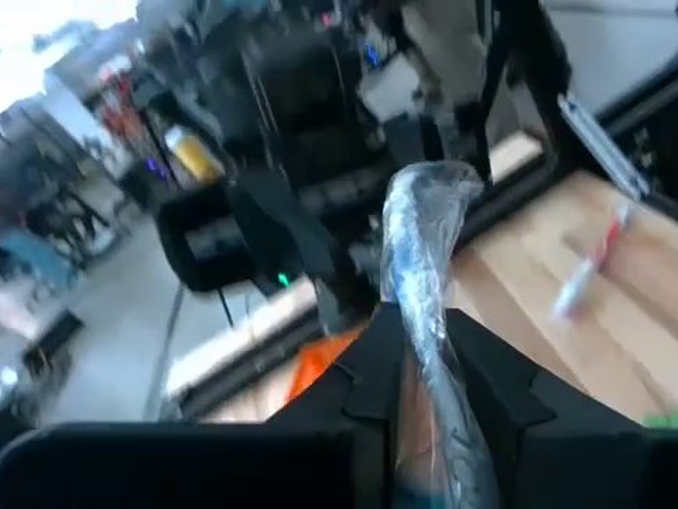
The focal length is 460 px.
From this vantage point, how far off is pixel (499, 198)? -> ~653 mm
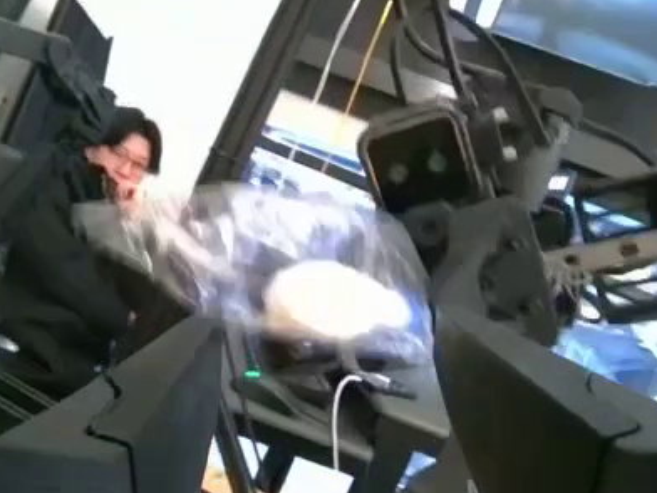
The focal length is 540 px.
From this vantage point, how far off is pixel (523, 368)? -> ~79 mm
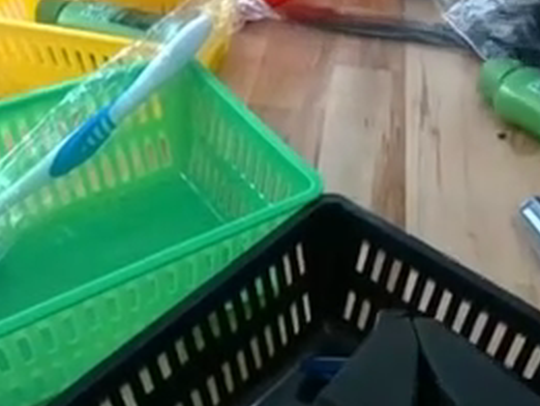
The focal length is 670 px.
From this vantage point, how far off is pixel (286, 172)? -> ~261 mm
